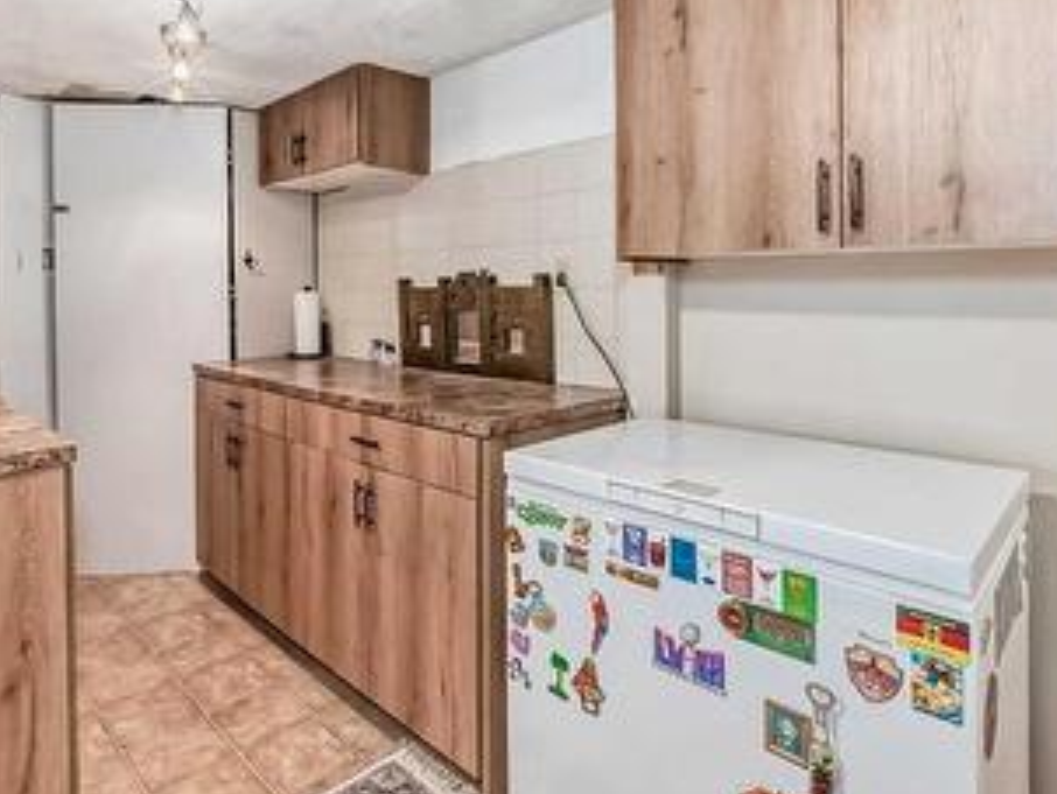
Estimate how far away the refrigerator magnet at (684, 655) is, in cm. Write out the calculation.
Edges: (652, 636), (726, 668)
Physical size ≈ 12.6 cm
Apparent size = √((726 - 652)² + (668 - 636)²) = 81 px
Focal length ≈ 730 px
Distance = focal length × physical size / apparent size = 730 × 12.6 / 81 = 113.6 cm
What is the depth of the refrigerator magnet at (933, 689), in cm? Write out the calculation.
Edges: (936, 658), (937, 719)
Physical size ≈ 7.7 cm
Apparent size = √((937 - 936)² + (719 - 658)²) = 61 px
Distance = focal length × physical size / apparent size = 730 × 7.7 / 61 = 92.1 cm
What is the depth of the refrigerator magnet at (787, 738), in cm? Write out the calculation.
Edges: (765, 700), (807, 766)
Physical size ≈ 11.0 cm
Apparent size = √((807 - 765)² + (766 - 700)²) = 78 px
Distance = focal length × physical size / apparent size = 730 × 11.0 / 78 = 102.9 cm
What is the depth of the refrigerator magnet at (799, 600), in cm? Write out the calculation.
Edges: (799, 571), (799, 621)
Physical size ≈ 7.1 cm
Apparent size = 621 - 571 = 50 px
Distance = focal length × physical size / apparent size = 730 × 7.1 / 50 = 103.7 cm
